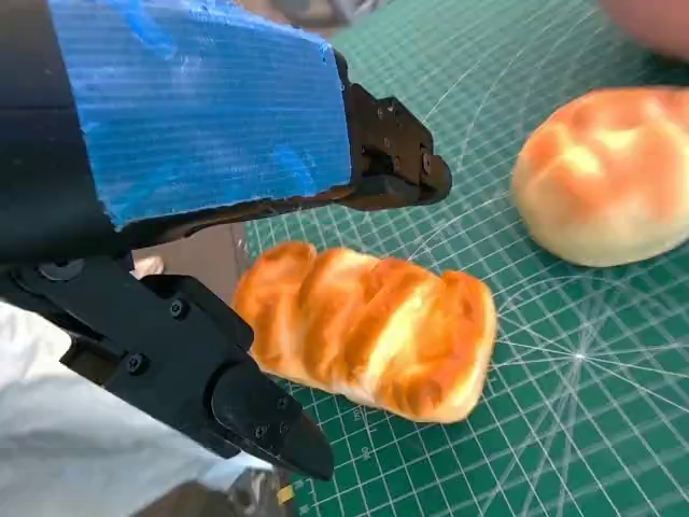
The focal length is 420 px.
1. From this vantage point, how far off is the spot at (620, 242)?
That's 153 millimeters.
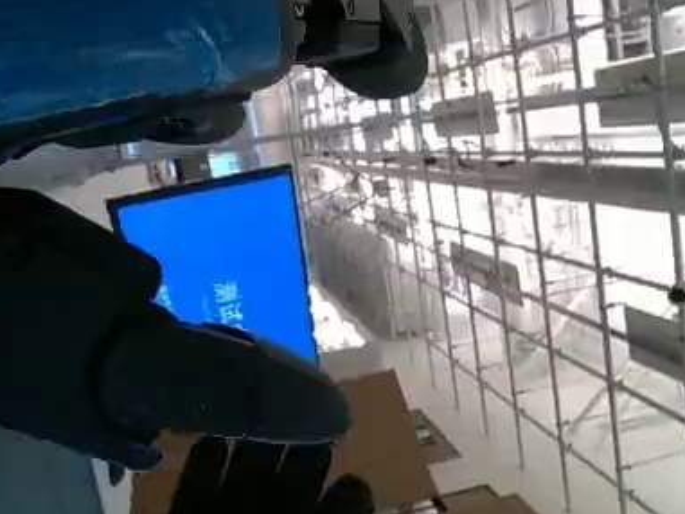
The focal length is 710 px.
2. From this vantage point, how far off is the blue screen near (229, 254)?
That's 1321 millimeters.
